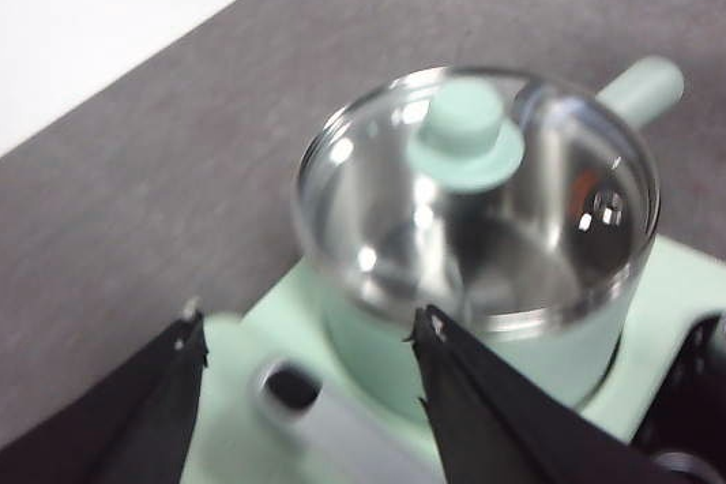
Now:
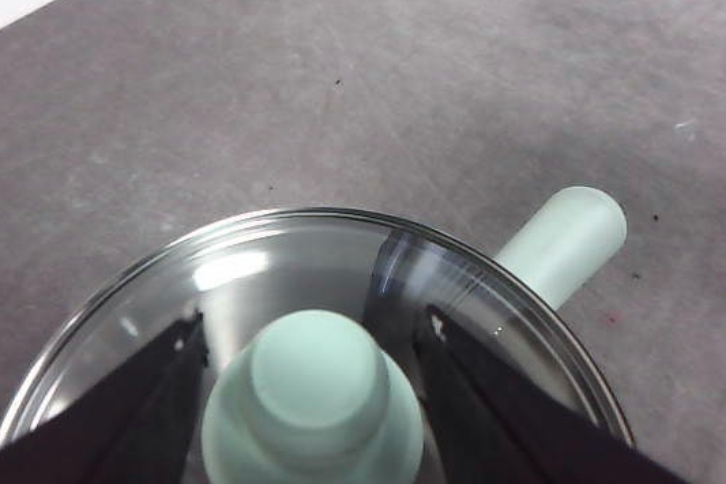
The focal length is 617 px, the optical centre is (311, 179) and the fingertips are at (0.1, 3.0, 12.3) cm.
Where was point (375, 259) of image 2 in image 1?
[510, 101]
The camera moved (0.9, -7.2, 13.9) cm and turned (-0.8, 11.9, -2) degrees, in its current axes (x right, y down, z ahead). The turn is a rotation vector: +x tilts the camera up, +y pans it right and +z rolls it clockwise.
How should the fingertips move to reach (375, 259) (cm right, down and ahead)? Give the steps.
Match in image 1: (510, 101)
Lens distortion: small
Without the rotation = (510, 101) rotated by (0.8, -11.9, 2) degrees = (378, 100)
Parallax in y = 100 - 259 = -159 px
Pixels from centre = 100 - 179 = -79 px
Depth = (focal length * move down - pixels from centre * move ahead) / parallax = (617 * (-7.2) - (-79) * 13.9) / (-159) = (-4442.4 - (-1098.1)) / (-159) = -3344.3 / (-159) = 21.0 cm
Right of the camera = (x - centre x) * depth / focal length = (375 - 311) * 21.0 / 617 = 2.2 cm
Down from the camera = (y - centre y) * depth / focal length = (259 - 179) * 21.0 / 617 = 2.7 cm
From the fingertips = (right, down, depth) - fingertips = (2.2, 2.7, 21.0) - (0.1, 3.0, 12.3) = (2.1, -0.3, 8.7) cm
Would closing now pinch that exact spot? no
